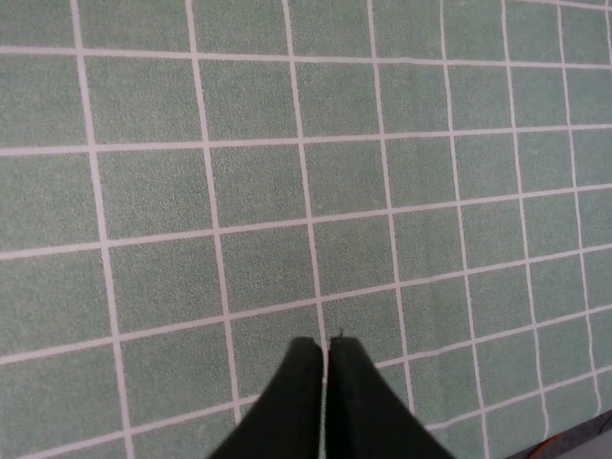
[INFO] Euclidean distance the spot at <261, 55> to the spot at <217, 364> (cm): 14.3
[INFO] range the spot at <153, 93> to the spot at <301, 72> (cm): 7.3
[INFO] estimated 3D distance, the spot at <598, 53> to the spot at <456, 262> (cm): 18.5
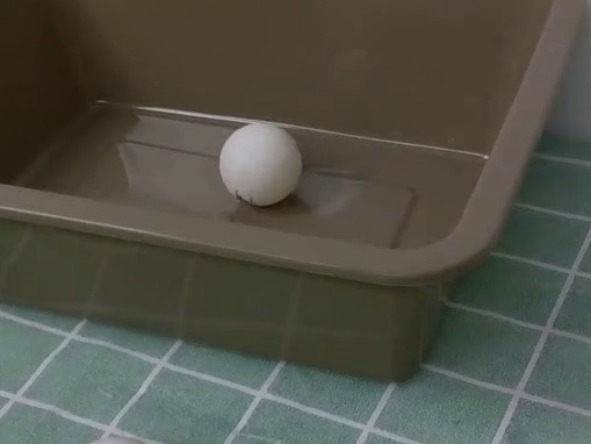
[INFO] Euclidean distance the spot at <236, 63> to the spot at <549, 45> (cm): 17.9
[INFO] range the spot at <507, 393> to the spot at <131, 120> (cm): 28.4
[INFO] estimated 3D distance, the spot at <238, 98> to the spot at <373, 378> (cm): 20.8
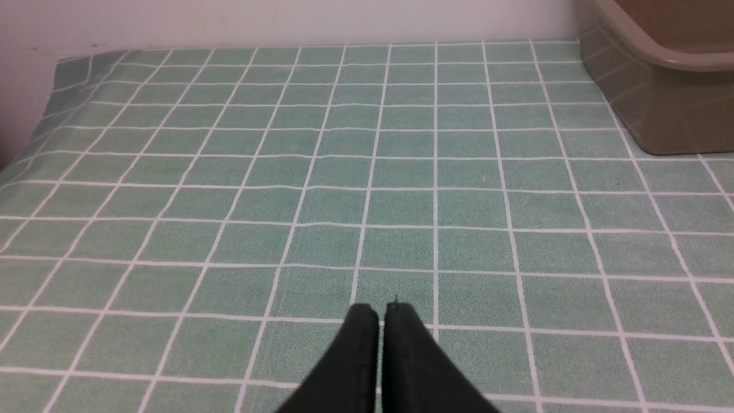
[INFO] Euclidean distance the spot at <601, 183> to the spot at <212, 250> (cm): 26.6
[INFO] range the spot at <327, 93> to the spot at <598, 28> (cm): 23.2
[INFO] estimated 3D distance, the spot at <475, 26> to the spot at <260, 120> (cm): 25.0
